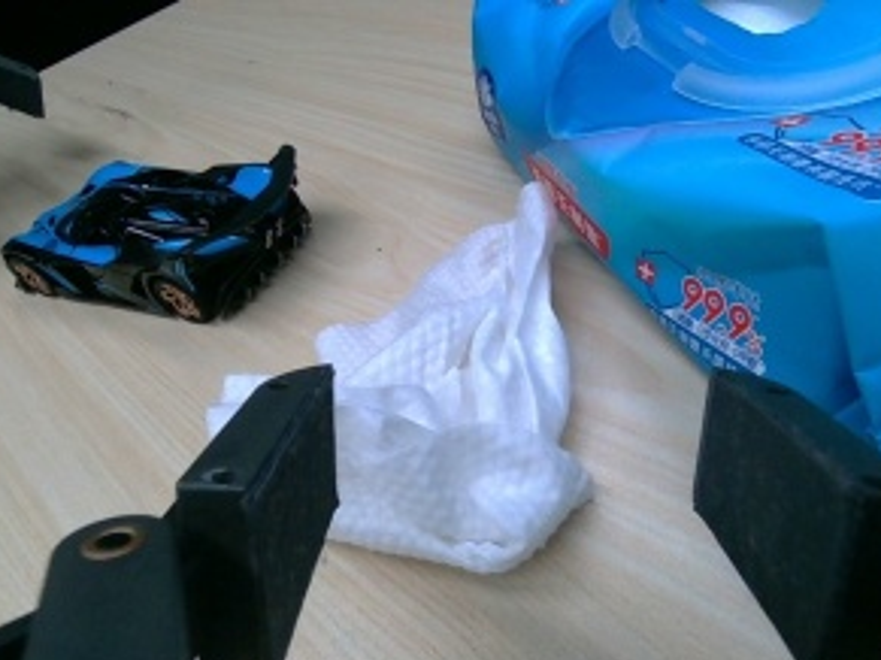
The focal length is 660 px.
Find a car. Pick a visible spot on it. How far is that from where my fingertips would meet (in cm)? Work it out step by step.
Where the fingertips would meet: at (505, 401), depth ≈ 11.2 cm
Car: at (168, 243), depth ≈ 23.4 cm
Ahead = object depth − fingertip depth = 23.4 − 11.2 = 12.2 cm
Right of the fingertips ≈ -11.1 cm
Down from the fingertips ≈ -4.9 cm
Distance = √(ahead² + right² + down²) = √(12.2² + (-11.1)² + (-4.9)²) = 17.2 cm
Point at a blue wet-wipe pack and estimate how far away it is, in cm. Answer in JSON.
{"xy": [821, 177], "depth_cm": 12.5}
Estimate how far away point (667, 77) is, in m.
0.177
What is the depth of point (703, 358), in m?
0.163
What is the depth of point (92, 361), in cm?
24.2
